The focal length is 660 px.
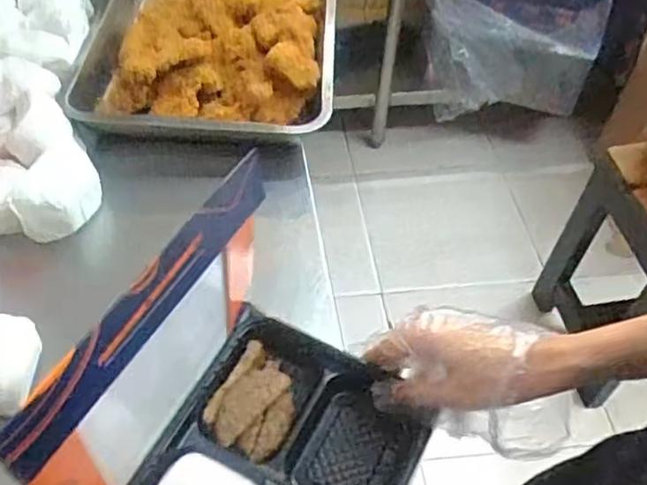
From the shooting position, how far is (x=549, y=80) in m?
1.637

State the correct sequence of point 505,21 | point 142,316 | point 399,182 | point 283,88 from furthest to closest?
point 399,182 > point 505,21 > point 283,88 > point 142,316

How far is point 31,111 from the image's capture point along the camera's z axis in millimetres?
626

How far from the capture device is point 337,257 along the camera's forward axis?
72.08 inches

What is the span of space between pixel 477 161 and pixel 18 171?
1382 mm

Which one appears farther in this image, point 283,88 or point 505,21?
point 505,21

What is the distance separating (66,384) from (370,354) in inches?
10.10

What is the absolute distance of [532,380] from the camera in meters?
0.421

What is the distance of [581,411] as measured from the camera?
0.456 meters

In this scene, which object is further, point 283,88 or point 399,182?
point 399,182

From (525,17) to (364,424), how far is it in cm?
135.4

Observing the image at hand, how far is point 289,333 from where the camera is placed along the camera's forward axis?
522 millimetres

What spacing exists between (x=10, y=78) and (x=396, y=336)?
1.533 feet

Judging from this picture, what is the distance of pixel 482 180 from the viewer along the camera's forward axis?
1798 mm

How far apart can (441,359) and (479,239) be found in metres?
1.438

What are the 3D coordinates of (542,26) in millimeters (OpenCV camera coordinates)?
(503, -501, 1572)

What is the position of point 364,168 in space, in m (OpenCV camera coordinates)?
(0.107, -0.197, 1.777)

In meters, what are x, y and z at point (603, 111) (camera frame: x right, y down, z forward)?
(0.677, -0.319, 1.666)

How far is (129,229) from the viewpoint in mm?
617

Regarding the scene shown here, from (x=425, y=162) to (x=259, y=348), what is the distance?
1.350 meters

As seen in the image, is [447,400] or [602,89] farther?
[602,89]

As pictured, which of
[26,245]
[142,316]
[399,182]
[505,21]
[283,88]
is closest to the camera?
[142,316]

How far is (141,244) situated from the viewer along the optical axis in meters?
0.615
